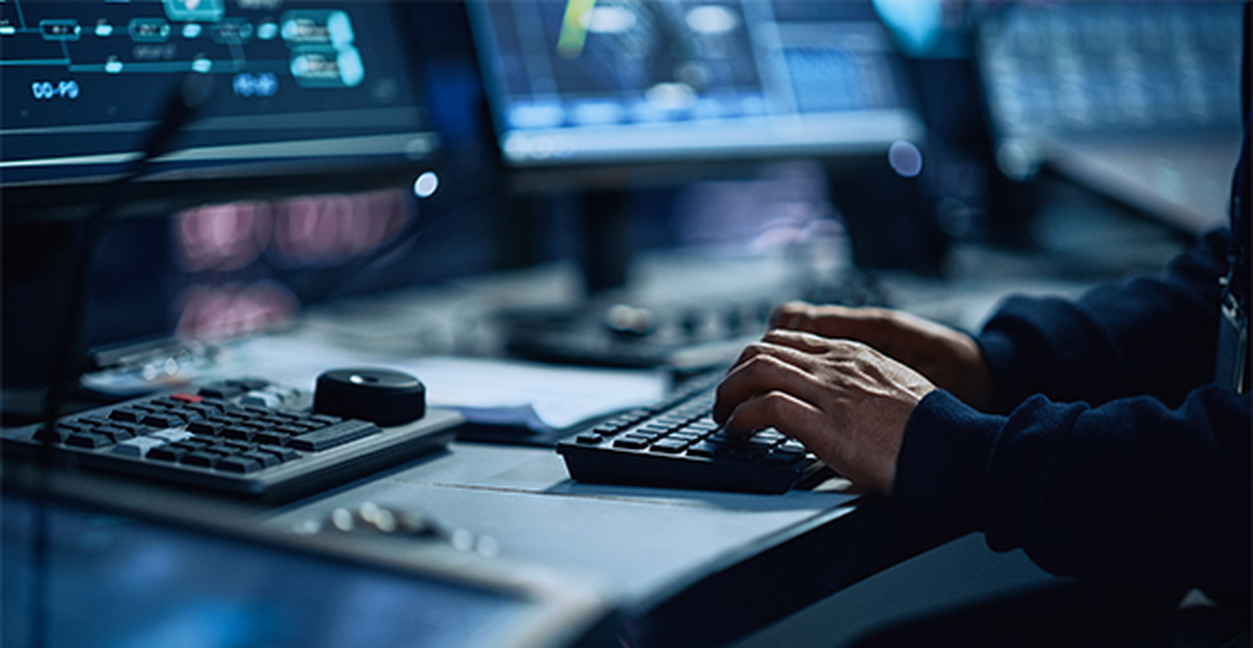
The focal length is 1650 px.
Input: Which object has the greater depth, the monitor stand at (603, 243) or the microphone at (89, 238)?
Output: monitor stand
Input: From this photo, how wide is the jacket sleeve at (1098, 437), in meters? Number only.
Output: 0.150
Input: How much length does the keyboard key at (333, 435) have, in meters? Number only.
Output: 0.051
